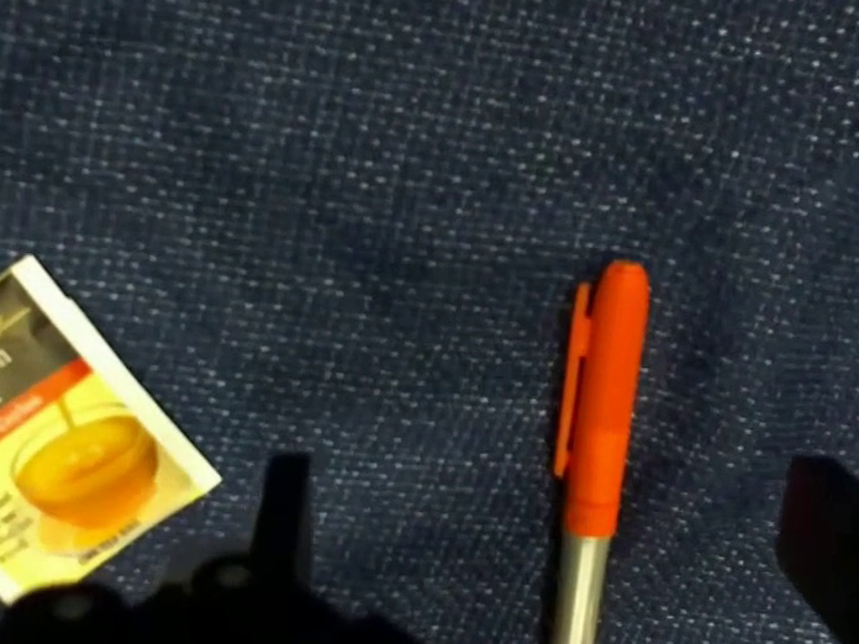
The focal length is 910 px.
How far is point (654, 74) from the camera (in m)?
0.19
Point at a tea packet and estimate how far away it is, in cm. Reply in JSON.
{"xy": [22, 434], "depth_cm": 19.3}
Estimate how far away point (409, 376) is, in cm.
20.2
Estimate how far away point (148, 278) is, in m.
0.19
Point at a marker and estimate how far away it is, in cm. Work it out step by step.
Position in the image: (605, 404)
Opposite edges: (553, 470), (623, 480)
Span in pixels = √((623 - 553)² + (480 - 470)²) = 71 px
True span ≈ 1.6 cm
Distance from the camera = focal length × true span / span in pixels = 910 × 1.6 / 71 = 20.5 cm
